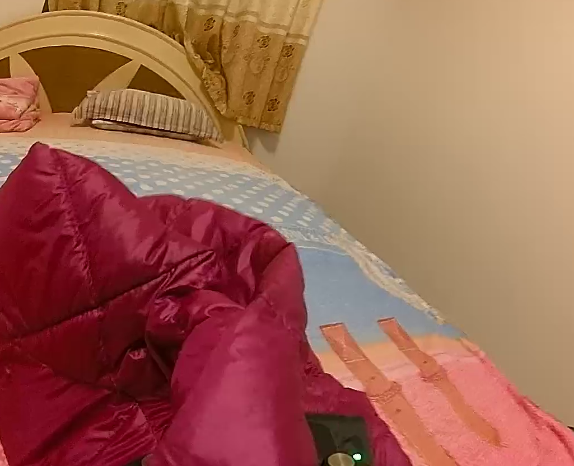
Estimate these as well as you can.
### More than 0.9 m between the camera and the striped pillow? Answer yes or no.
yes

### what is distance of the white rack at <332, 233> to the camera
can't see any white rack

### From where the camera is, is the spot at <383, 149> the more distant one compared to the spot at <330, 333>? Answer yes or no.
yes

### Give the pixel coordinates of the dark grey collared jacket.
dark grey collared jacket not visible

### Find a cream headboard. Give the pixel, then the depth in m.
<71, 42>, 1.24 m

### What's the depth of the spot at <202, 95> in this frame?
1.67 m

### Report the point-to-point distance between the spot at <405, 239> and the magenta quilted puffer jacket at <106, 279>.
1.74 m

